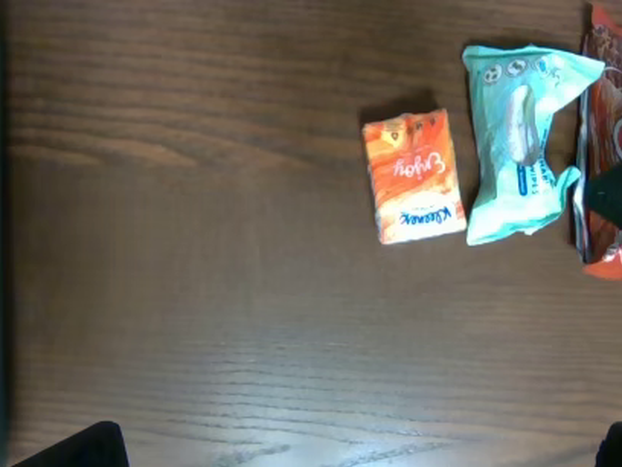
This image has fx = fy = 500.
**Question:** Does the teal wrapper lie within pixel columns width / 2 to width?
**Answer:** yes

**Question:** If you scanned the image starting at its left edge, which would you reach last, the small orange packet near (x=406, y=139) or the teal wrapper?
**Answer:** the teal wrapper

